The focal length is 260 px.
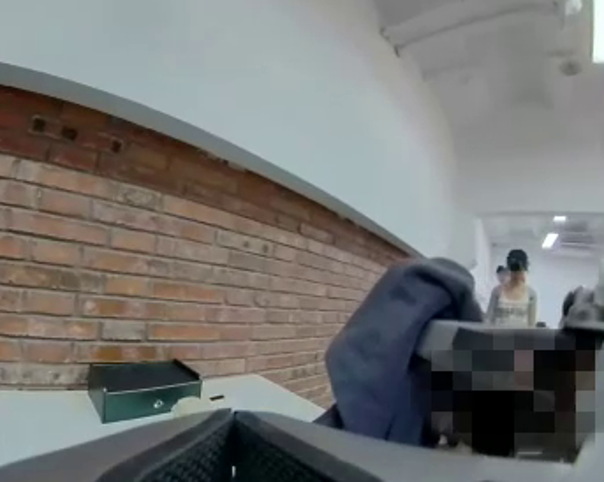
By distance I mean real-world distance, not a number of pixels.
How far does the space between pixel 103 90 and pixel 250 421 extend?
24.81 inches

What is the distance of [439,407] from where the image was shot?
155 millimetres

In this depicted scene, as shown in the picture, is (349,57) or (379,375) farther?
(349,57)

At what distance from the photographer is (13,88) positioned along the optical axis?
35.0cm

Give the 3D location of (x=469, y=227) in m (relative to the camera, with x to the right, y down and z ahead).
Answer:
(1.958, -0.191, 3.047)

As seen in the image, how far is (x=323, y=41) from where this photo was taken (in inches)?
41.45

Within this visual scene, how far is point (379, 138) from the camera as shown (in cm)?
137.8

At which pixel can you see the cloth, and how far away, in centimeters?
(388, 350), 16.7 centimeters

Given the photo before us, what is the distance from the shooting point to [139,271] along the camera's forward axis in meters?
0.58

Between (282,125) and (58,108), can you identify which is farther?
(282,125)

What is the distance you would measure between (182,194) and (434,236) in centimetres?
200.1

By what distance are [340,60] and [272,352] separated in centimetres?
128.8

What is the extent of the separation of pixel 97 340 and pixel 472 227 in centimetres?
357.6

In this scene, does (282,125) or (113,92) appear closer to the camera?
(113,92)

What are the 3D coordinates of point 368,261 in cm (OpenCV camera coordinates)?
(37.9, 11.0, 153.1)

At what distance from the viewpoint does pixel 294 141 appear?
85.8cm

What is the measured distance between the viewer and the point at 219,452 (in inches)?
3.08

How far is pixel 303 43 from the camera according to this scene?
3.106 ft
